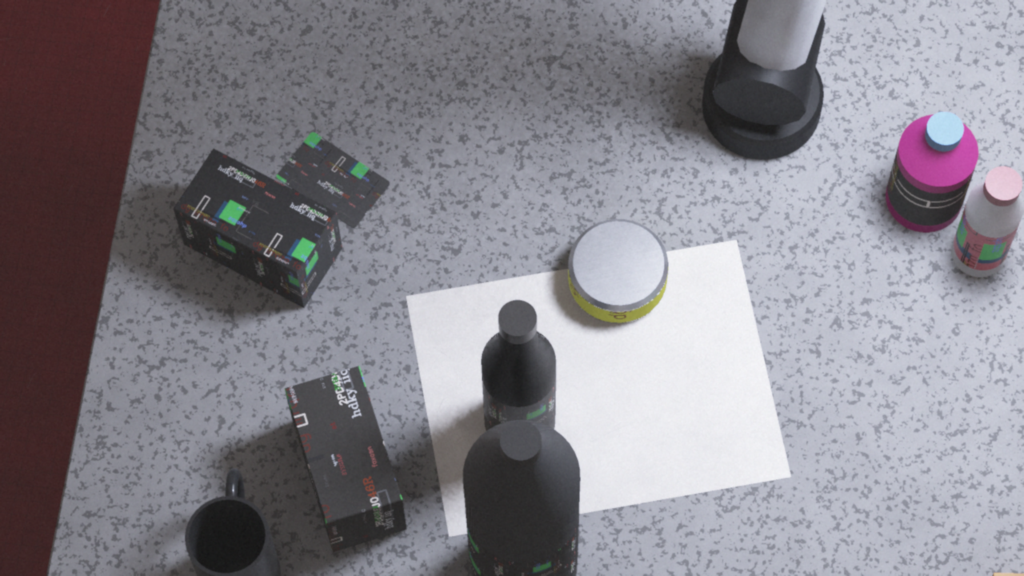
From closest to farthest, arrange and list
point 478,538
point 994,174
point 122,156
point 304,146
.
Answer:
point 478,538 → point 994,174 → point 304,146 → point 122,156

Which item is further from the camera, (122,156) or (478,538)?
(122,156)

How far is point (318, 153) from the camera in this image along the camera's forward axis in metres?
2.43

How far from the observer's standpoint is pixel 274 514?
2302 mm

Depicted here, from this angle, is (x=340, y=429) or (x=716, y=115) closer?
(x=340, y=429)

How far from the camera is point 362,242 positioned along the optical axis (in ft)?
7.86

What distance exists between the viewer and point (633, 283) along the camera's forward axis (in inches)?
92.11

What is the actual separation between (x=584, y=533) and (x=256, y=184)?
15.77 inches

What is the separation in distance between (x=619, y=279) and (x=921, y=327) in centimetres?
26.1

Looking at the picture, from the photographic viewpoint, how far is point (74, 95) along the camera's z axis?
11.030 ft

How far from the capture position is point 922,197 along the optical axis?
233.0cm

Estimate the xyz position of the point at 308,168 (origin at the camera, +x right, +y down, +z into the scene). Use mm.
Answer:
(-177, -104, 2422)

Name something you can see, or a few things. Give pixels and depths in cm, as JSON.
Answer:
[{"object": "bottle", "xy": [989, 223], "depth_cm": 228.2}]

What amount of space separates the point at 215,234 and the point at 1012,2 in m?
0.74

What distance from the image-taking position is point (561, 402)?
2.34m

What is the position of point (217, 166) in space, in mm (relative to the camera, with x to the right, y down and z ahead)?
(-248, -102, 2339)

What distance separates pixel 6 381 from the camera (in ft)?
10.57

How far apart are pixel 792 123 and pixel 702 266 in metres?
0.15
